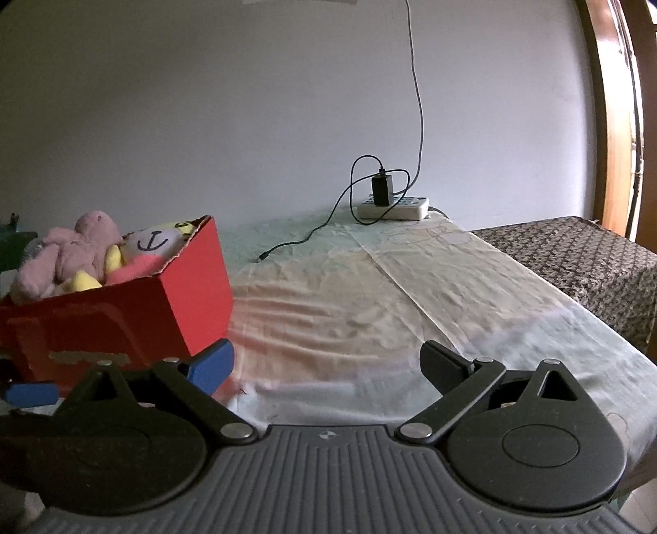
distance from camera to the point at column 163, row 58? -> Around 0.577 m.
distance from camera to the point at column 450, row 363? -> Around 0.102 m.
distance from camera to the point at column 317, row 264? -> Around 0.505 m.
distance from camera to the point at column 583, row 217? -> Around 0.944 m.
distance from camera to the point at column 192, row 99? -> Around 0.647 m.
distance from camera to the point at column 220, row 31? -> Around 0.576 m.
